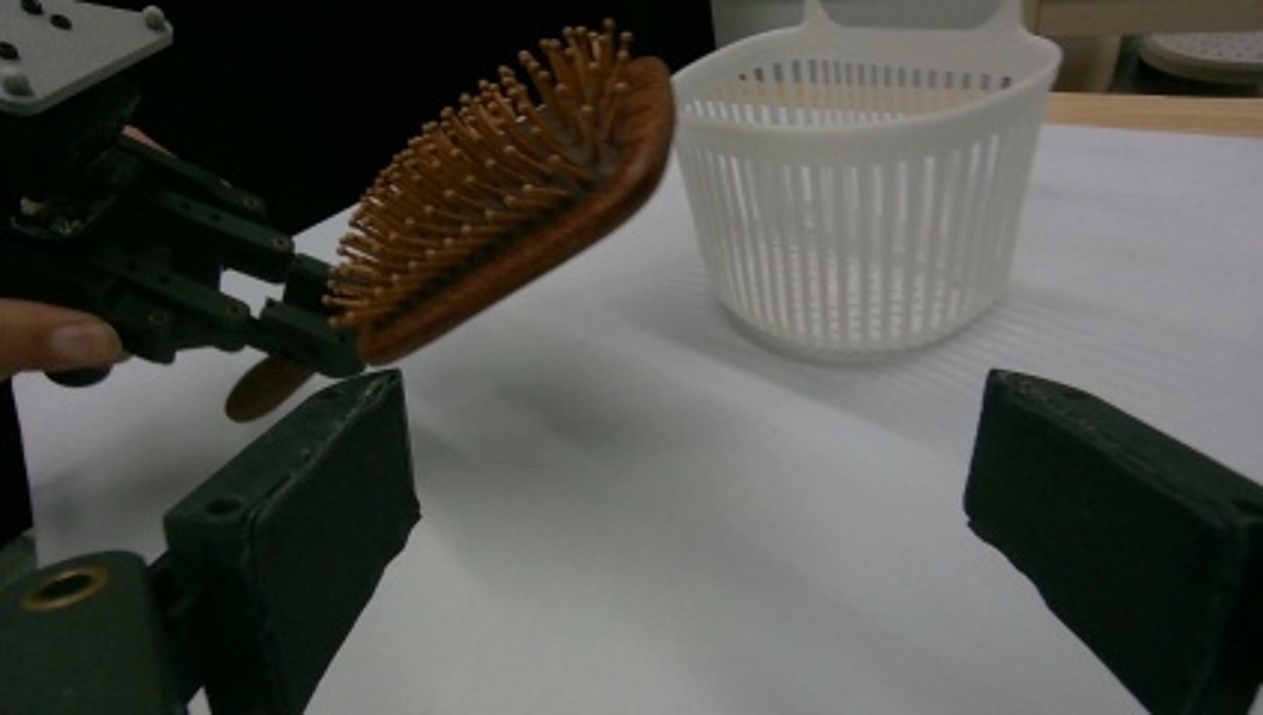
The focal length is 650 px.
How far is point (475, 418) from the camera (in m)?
0.28
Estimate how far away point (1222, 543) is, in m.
0.06
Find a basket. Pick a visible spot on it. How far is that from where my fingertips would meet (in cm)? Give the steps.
Where the fingertips would meet: pixel (681, 394), depth ≈ 11.2 cm
Basket: pixel (865, 192), depth ≈ 20.1 cm
Ahead = object depth - fingertip depth = 20.1 - 11.2 = 8.9 cm
Right of the fingertips ≈ 6.4 cm
Down from the fingertips ≈ -5.8 cm
Distance = sqrt(ahead^2 + right^2 + down^2) = sqrt(8.9^2 + 6.4^2 + (-5.8)^2) = 12.4 cm
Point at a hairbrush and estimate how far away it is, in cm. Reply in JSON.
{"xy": [507, 192], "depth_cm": 19.0}
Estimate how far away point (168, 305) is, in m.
0.21
